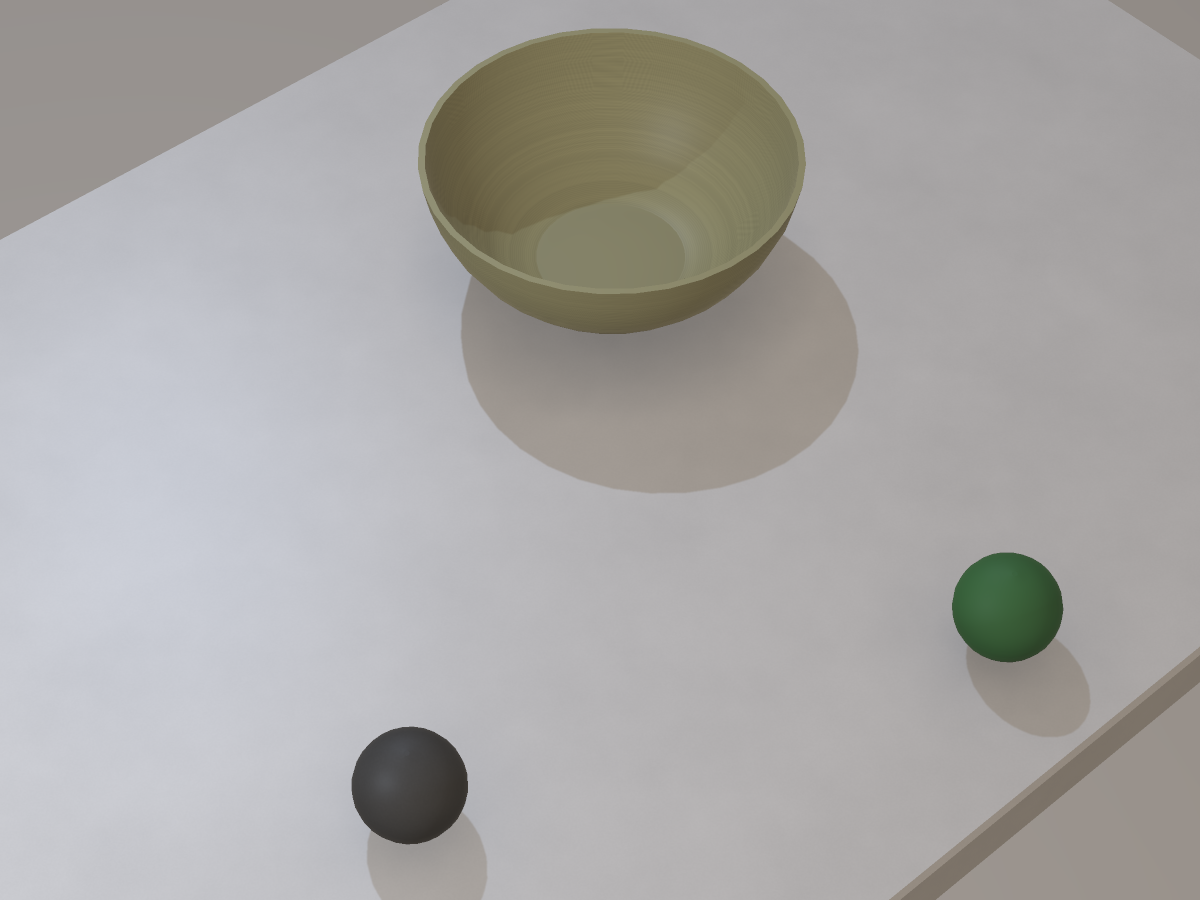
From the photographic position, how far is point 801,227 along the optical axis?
1.110 meters

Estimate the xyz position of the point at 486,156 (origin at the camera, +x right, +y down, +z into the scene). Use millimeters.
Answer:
(-51, -133, 1096)

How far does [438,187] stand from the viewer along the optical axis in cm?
105.9

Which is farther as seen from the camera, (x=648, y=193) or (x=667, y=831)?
(x=648, y=193)

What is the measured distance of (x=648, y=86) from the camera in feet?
3.641

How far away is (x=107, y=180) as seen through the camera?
2.179 meters

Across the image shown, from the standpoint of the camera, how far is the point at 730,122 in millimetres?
1096

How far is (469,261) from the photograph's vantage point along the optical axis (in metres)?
1.016

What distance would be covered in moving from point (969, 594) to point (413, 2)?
152.6cm

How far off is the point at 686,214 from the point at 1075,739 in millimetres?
315

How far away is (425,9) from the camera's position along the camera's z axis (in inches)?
91.92

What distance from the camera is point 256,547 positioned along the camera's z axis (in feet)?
3.244

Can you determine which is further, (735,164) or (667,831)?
(735,164)

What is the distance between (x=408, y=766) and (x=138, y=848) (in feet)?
0.363

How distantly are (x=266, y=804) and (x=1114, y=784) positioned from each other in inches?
39.51

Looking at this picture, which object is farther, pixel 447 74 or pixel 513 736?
pixel 447 74

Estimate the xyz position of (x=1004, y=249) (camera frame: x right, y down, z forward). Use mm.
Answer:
(184, -91, 1101)

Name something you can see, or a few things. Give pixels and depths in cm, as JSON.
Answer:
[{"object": "bowl", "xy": [611, 176], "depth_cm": 111.9}]
